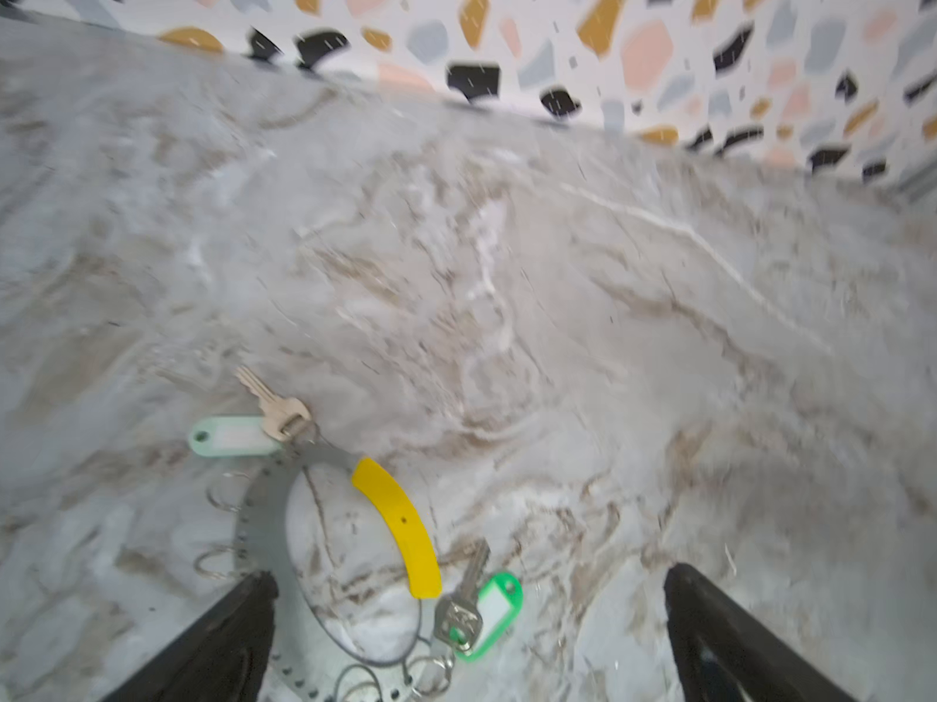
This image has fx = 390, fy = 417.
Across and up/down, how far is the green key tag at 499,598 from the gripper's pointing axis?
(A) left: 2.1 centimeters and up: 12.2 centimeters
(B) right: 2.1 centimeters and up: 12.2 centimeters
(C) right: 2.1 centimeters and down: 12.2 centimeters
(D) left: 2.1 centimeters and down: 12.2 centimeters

(C)

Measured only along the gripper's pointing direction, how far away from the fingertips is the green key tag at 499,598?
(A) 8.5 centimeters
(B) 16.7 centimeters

(A)

